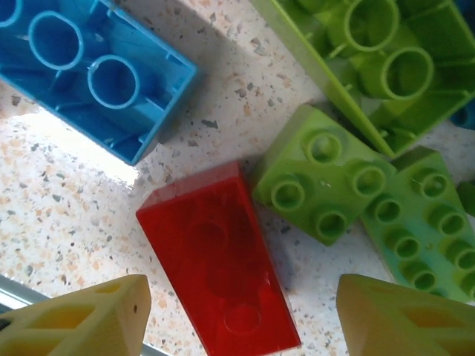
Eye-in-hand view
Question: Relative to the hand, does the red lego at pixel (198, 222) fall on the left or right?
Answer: Left.

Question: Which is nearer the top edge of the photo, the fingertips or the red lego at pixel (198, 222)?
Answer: The red lego at pixel (198, 222).

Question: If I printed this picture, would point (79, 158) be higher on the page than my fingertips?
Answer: Yes.

